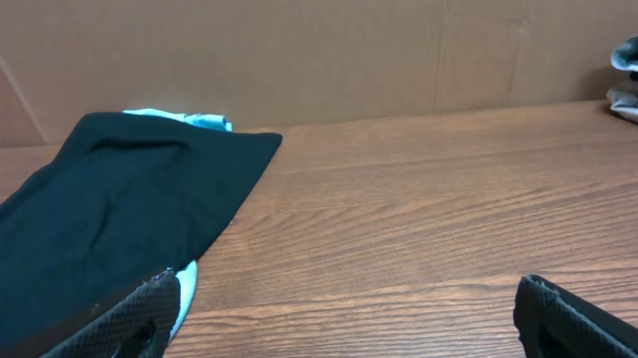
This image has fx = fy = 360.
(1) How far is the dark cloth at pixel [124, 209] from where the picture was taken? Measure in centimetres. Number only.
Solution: 36.7
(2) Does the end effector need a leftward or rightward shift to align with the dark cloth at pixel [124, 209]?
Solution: left
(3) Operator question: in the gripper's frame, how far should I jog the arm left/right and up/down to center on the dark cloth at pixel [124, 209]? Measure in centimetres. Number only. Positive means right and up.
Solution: -23.5, -13.3
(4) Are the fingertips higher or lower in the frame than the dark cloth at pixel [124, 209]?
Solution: lower
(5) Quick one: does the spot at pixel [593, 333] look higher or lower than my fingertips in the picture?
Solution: lower
